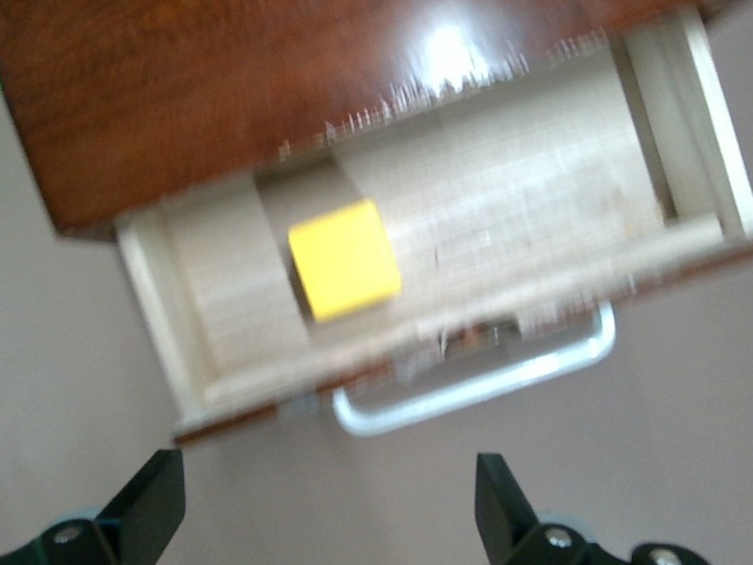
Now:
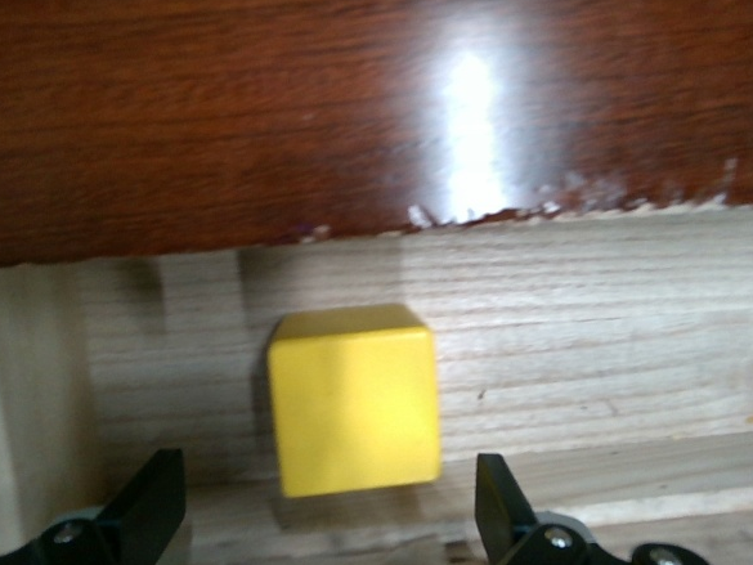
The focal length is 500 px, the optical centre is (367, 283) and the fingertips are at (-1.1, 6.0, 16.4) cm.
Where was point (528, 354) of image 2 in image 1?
[459, 222]
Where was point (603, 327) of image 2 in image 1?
[503, 194]
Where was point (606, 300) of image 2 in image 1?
[500, 174]
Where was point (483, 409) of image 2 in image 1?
[440, 266]
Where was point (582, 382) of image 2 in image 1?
[501, 233]
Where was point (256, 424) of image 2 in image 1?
[295, 298]
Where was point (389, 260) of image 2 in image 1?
[354, 182]
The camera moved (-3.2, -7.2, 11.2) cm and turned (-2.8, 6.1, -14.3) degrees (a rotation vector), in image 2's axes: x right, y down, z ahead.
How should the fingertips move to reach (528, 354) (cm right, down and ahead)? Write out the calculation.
Match in image 1: (459, 222)
Lens distortion: small
Corrected for the turn = (459, 222) rotated by (2.8, -6.1, 14.3) degrees = (421, 216)
Parallax in y = 216 − 354 = -138 px
Pixels from centre = 216 − 283 = -67 px
Depth = (focal length × move down − pixels from centre × move ahead) ÷ parallax = (500 × (-7.2) − (-67) × 11.2) ÷ (-138) = (-3600 − (-750.4)) ÷ (-138) = -2849.6 ÷ (-138) = 20.6 cm
Right of the camera = (x − centre x) × depth ÷ focal length = (528 − 367) × 20.6 ÷ 500 = 6.6 cm
Down from the camera = (y − centre y) × depth ÷ focal length = (354 − 283) × 20.6 ÷ 500 = 2.9 cm
From the fingertips = (right, down, depth) − fingertips = (6.6, 2.9, 20.6) − (-1.1, 6.0, 16.4) = (7.7, -3.1, 4.2) cm
Between the fingers? no
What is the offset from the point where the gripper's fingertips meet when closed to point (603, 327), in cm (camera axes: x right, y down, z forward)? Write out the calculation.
Match in image 1: (503, 194)
Lens distortion: small
Corrected for the turn = (503, 194) rotated by (2.8, -6.1, 14.3) degrees = (469, 201)
Parallax in x = 469 − 603 = -134 px
Pixels from centre = 469 − 367 = 102 px
Depth = (focal length × move right − pixels from centre × move ahead) ÷ parallax = (500 × (-3.2) − 102 × 11.2) ÷ (-134) = (-1600 − 1142.4) ÷ (-134) = -2742.4 ÷ (-134) = 20.5 cm
Right of the camera = (x − centre x) × depth ÷ focal length = (603 − 367) × 20.5 ÷ 500 = 9.7 cm
Down from the camera = (y − centre y) × depth ÷ focal length = (327 − 283) × 20.5 ÷ 500 = 1.8 cm
From the fingertips = (right, down, depth) − fingertips = (9.7, 1.8, 20.5) − (-1.1, 6.0, 16.4) = (10.8, -4.2, 4.1) cm
Between the fingers? no
